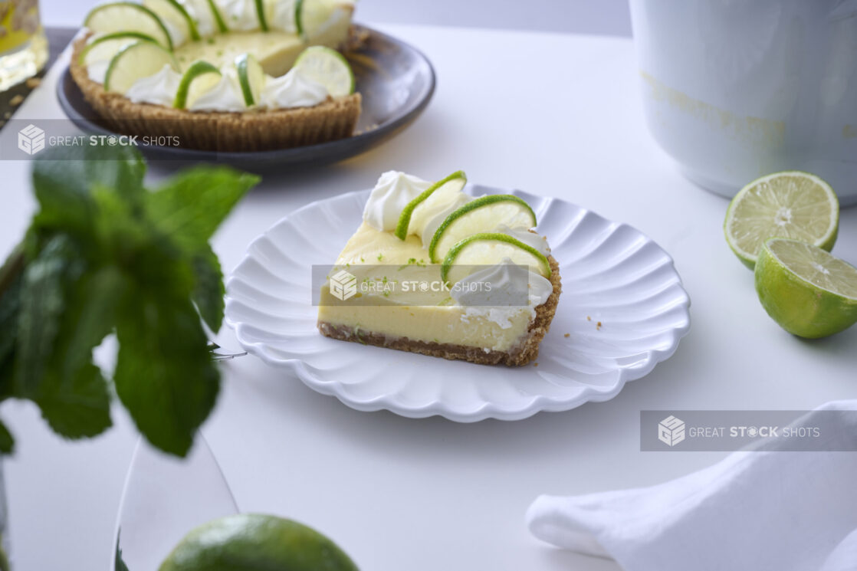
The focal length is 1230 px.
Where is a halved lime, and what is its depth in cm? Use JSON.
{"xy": [782, 214], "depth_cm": 61.5}
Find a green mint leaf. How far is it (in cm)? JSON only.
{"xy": [164, 356], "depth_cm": 33.6}
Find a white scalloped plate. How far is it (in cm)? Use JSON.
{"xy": [463, 388], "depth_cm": 54.0}
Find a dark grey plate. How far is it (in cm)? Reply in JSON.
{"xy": [378, 122], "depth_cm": 77.1}
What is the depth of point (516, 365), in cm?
56.1
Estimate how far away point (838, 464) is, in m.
0.479
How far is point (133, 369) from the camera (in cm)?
33.9
